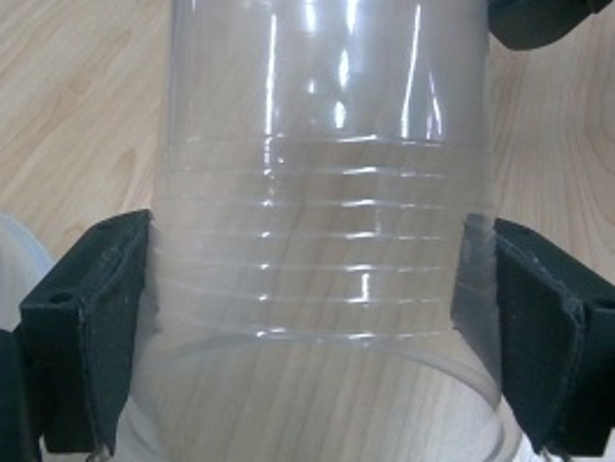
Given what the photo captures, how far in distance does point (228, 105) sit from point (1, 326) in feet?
0.191

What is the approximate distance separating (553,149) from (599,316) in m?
0.200

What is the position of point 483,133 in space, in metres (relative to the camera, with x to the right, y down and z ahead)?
(0.031, -0.017, 0.094)

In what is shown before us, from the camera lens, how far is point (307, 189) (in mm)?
82

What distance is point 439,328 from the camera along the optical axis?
0.086 m

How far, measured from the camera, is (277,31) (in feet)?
0.271

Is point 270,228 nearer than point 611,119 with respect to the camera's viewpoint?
Yes

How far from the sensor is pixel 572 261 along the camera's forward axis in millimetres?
88

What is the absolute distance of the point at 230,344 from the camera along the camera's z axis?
8.1cm

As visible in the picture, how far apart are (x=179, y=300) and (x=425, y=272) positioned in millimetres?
42

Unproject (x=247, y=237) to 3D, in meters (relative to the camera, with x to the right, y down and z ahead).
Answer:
(-0.010, 0.001, 0.082)

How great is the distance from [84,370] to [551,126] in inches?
10.02

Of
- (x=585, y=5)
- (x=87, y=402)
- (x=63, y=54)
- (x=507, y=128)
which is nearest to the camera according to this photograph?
(x=87, y=402)

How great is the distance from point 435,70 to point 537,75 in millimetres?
229

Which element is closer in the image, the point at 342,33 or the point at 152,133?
the point at 342,33

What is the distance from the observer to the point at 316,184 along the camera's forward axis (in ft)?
0.268

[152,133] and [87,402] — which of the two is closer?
[87,402]

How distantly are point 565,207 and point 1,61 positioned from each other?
0.329 metres

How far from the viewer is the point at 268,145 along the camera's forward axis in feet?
0.271

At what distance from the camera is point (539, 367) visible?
83mm

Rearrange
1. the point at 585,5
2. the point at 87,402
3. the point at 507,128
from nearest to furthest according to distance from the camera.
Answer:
1. the point at 87,402
2. the point at 585,5
3. the point at 507,128

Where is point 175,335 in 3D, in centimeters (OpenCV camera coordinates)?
(-2.3, 1.8, 8.5)

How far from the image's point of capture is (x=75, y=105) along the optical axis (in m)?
0.276
